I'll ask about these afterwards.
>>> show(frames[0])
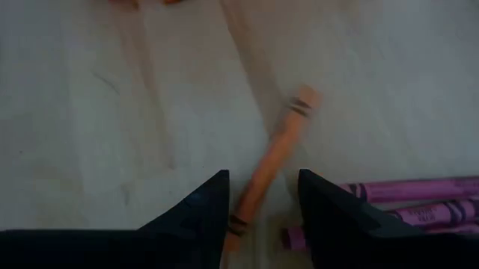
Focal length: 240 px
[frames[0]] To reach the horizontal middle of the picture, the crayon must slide left.
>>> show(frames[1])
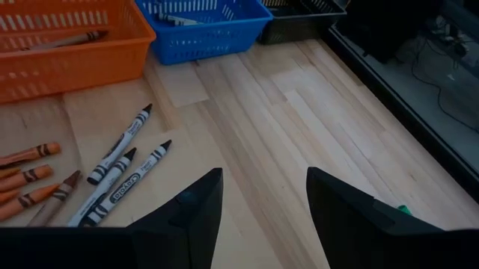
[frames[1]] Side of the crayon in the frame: left.
